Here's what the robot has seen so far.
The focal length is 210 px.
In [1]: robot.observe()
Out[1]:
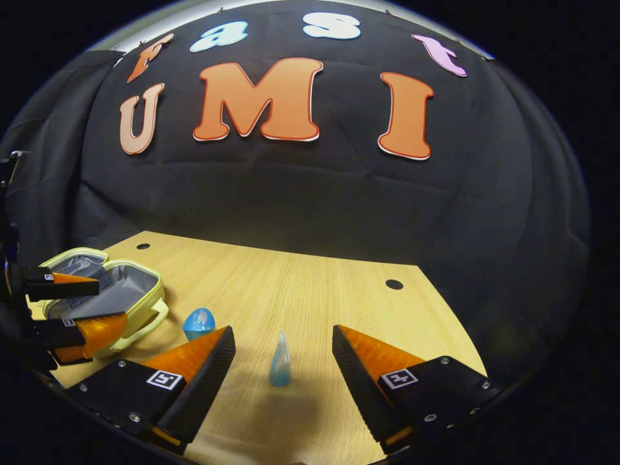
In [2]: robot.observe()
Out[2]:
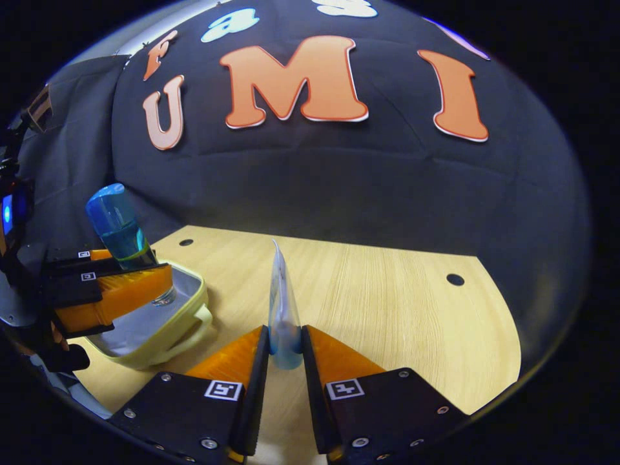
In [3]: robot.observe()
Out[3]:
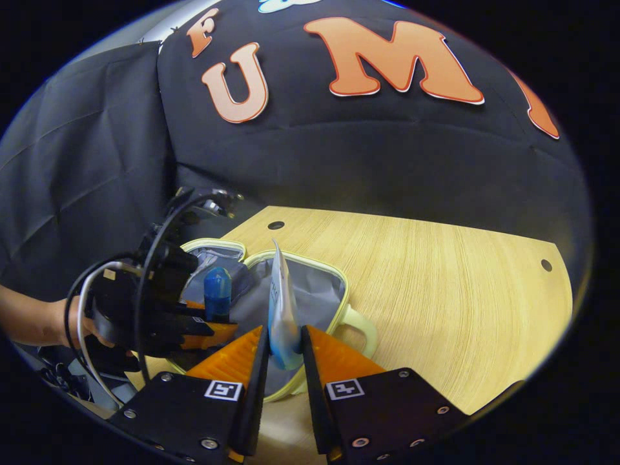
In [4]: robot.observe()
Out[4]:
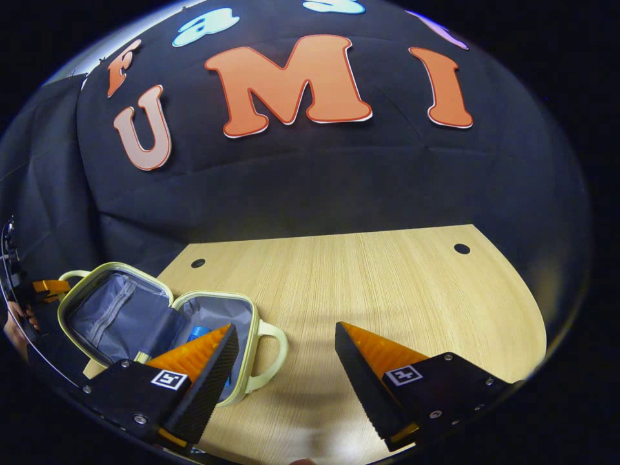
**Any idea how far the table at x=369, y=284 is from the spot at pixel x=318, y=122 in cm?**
44.2 cm

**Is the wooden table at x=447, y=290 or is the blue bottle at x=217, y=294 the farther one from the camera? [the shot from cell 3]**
the wooden table

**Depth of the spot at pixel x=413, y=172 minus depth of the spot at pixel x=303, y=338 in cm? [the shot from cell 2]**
31.7 cm

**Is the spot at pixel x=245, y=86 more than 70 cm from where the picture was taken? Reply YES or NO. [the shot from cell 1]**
NO

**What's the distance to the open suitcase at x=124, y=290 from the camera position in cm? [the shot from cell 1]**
31.9 cm

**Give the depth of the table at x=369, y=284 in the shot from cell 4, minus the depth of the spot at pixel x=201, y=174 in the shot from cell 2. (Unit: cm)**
-12.9 cm

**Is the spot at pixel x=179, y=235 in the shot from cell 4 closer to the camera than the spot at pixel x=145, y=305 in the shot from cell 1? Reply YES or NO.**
NO

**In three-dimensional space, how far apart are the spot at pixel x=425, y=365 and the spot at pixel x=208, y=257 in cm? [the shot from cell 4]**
69.3 cm

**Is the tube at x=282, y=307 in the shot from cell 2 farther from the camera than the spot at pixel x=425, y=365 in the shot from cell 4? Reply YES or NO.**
YES

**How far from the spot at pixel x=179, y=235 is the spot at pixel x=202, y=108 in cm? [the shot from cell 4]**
52.4 cm

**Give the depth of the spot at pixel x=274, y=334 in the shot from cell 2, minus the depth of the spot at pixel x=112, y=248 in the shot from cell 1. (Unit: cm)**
-38.1 cm

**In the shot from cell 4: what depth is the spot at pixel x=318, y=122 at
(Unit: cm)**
42.1 cm

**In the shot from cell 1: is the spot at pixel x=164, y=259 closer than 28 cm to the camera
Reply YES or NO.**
NO

